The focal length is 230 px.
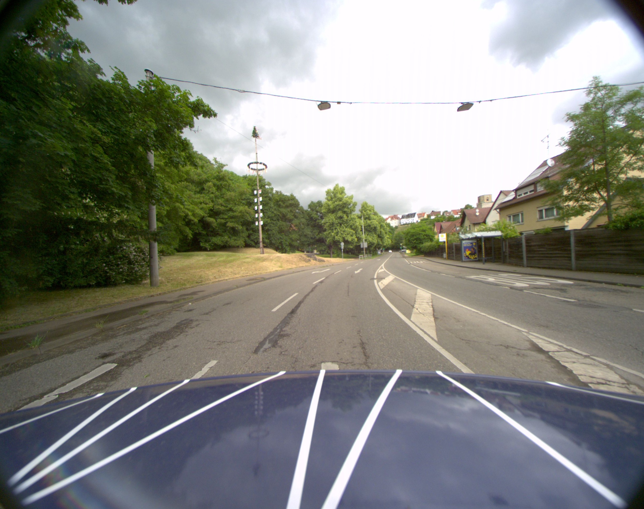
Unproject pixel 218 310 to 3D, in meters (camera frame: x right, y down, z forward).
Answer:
(-3.33, 1.70, 7.15)

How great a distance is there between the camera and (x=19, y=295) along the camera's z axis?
581cm

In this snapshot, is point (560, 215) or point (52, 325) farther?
point (560, 215)

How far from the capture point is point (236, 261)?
76.6 ft

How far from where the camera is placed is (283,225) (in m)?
58.8

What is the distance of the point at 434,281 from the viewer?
1234cm

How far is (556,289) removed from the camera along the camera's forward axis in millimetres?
8522

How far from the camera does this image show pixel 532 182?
25.8 m

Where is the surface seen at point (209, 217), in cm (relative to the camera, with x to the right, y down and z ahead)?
(-1871, -648, 3731)

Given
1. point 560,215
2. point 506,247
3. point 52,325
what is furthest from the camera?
point 506,247

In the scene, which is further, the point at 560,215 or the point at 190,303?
the point at 560,215

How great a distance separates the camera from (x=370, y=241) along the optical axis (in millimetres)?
57460

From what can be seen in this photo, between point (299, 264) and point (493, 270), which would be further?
point (299, 264)

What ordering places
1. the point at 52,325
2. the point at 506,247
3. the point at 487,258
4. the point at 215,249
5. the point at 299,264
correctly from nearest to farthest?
the point at 52,325, the point at 506,247, the point at 487,258, the point at 299,264, the point at 215,249

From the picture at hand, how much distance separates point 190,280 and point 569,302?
1613cm

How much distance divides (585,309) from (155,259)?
15.3 metres

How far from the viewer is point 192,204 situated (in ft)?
80.9

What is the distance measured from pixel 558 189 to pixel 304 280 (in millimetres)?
14641

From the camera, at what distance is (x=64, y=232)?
650 cm

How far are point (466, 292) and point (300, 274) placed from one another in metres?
12.0

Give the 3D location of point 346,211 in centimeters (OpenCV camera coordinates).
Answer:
(482, -922, 4598)

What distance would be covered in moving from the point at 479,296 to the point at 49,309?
14263mm

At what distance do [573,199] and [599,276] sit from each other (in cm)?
466
